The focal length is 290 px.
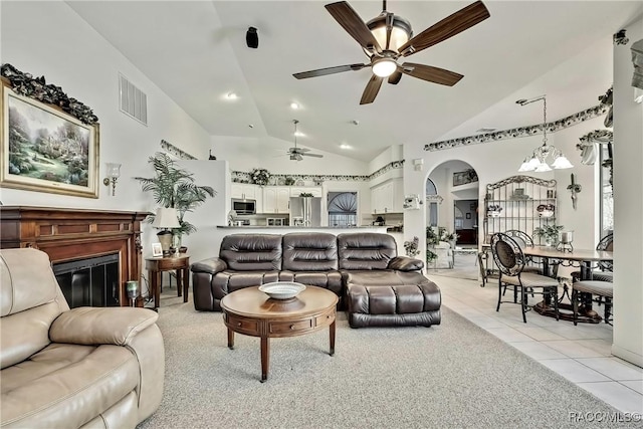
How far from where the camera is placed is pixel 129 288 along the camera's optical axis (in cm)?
272

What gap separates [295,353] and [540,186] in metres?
5.85

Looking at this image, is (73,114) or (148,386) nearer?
(148,386)

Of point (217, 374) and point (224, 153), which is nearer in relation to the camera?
point (217, 374)

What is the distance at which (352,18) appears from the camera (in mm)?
1961

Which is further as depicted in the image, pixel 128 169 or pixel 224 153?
pixel 224 153

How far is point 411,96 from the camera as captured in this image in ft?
14.3

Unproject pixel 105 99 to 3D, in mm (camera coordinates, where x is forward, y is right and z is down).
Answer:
(3551, -2598, -1381)

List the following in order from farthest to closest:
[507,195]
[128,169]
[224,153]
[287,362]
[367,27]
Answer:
[224,153], [507,195], [128,169], [287,362], [367,27]

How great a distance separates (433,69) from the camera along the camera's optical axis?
8.31 feet

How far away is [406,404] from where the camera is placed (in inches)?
74.3

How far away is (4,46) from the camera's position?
7.55 feet

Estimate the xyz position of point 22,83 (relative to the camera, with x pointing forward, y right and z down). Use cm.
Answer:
(238, -242, -106)

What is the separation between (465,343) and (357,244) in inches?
77.5

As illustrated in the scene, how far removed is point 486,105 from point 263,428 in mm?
4795

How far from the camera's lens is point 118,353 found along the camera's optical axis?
60.6 inches

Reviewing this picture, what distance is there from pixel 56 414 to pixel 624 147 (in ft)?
13.5

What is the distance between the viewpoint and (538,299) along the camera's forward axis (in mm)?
4477

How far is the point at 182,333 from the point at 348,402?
6.65 feet

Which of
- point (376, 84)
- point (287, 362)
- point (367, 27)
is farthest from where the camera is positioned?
point (376, 84)

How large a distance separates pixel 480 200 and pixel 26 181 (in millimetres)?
6847

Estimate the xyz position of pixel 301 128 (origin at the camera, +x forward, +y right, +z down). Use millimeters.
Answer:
(6910, -460, -2027)

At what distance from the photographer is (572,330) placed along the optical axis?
10.5 feet
